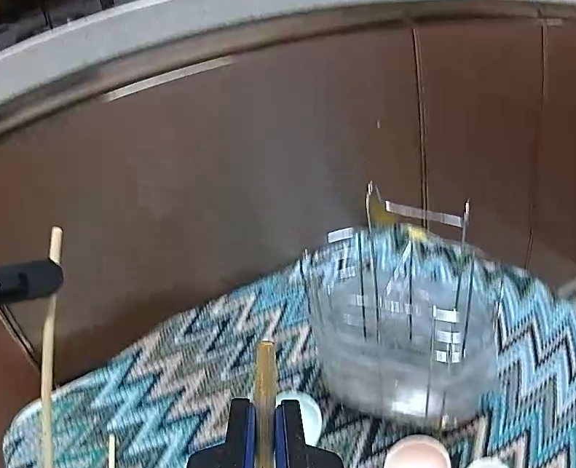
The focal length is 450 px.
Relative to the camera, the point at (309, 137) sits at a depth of 510 millimetres.
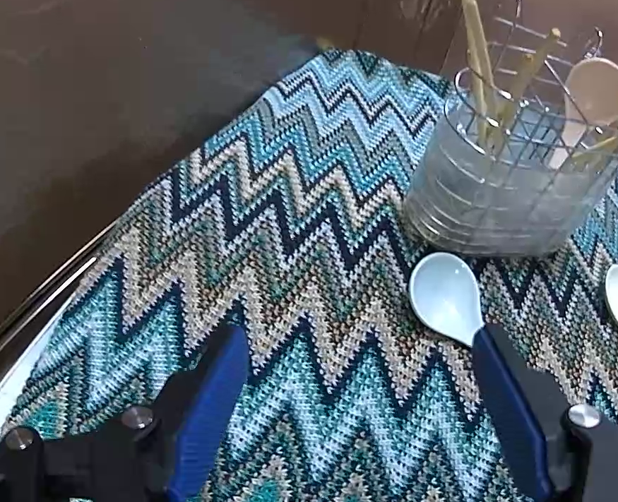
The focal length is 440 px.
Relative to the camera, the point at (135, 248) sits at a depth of 256 millimetres.
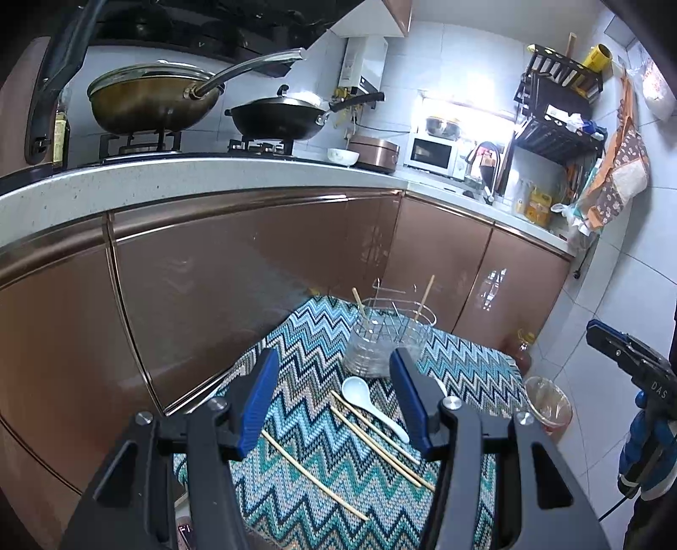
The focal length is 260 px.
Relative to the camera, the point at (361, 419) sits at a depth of 375 millimetres.
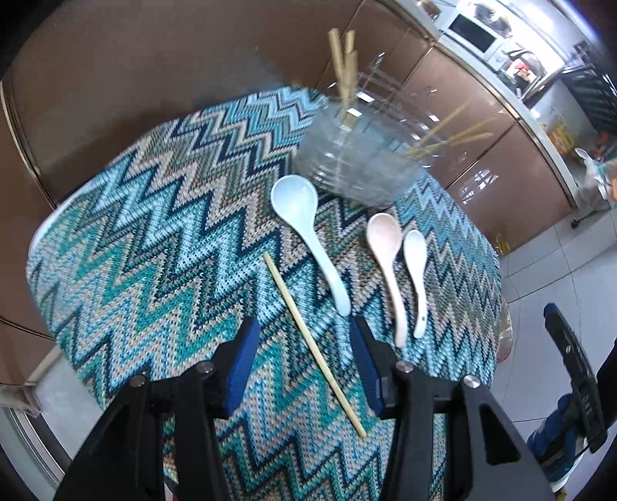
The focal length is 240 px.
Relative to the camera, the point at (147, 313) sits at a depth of 156 millimetres.
